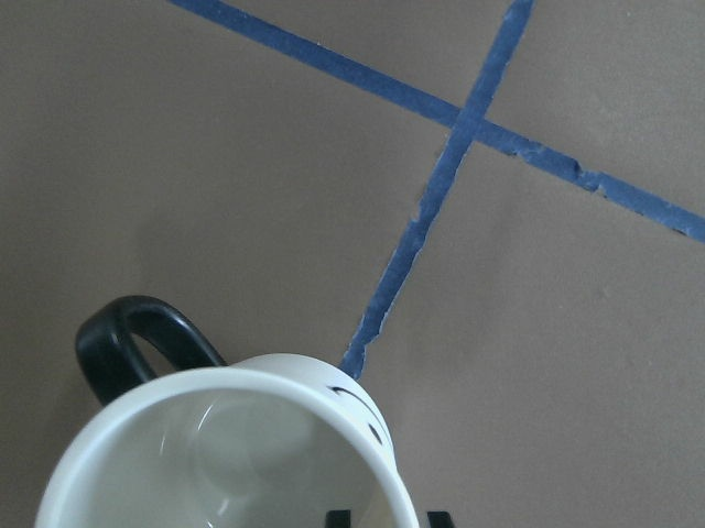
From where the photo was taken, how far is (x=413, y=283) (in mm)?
214

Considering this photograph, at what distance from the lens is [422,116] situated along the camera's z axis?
0.22m

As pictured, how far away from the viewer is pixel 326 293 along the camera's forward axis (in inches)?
8.47

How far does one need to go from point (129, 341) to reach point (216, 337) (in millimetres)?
50

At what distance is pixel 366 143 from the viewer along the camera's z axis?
0.716ft

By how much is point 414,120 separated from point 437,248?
2.19 inches

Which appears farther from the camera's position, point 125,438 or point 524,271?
point 524,271

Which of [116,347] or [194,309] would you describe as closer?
[116,347]

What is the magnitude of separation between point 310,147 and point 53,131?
0.374ft

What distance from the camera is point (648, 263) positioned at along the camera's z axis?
0.21 metres

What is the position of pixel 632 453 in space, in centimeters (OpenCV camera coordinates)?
(11.3, 7.6, 20.6)

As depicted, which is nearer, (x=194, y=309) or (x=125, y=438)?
(x=125, y=438)

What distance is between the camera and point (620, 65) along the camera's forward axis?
0.21 m

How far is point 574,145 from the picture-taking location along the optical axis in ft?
0.70

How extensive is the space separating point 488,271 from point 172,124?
5.89 inches

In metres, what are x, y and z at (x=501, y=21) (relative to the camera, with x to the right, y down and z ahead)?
(0.064, -0.105, 0.219)

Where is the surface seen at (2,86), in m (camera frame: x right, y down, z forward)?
(-0.156, -0.080, 0.227)

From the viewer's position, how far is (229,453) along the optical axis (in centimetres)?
20.4

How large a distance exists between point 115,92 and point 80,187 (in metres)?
0.04

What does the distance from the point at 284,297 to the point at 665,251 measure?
159 mm

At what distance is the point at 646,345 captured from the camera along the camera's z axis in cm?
20.8
